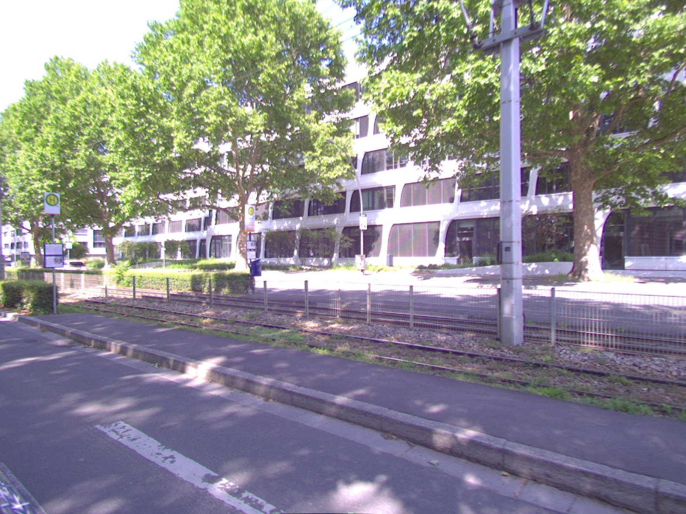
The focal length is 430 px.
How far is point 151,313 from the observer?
12.1 metres

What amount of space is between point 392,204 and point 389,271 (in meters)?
10.7

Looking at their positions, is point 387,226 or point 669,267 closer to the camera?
point 669,267

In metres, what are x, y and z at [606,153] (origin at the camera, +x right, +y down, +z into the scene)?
(11.93, -4.54, 19.89)

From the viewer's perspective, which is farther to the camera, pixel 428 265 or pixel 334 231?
pixel 334 231

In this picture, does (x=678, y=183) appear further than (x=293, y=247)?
No

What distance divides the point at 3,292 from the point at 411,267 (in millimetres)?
25611

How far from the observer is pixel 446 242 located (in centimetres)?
3706

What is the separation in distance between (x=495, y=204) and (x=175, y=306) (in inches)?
1075

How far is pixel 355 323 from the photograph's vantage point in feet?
30.5

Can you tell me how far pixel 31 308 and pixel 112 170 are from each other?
37.2m

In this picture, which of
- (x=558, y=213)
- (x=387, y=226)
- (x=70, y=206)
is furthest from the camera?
(x=70, y=206)

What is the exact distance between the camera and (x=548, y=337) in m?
7.83

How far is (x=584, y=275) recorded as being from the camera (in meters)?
19.9

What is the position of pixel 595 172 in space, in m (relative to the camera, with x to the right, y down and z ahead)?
(11.36, -3.71, 19.80)

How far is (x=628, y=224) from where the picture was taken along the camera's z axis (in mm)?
28846

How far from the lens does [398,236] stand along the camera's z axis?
3979cm

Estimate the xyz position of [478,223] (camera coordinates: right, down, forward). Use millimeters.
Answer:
(10909, -2654, 35126)

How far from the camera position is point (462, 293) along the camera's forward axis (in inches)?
633

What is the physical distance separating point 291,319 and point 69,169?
46505 mm

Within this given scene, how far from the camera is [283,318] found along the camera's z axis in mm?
10573

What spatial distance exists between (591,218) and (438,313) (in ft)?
42.1

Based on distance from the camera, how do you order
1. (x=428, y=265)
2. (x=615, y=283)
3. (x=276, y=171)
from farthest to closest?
1. (x=276, y=171)
2. (x=428, y=265)
3. (x=615, y=283)
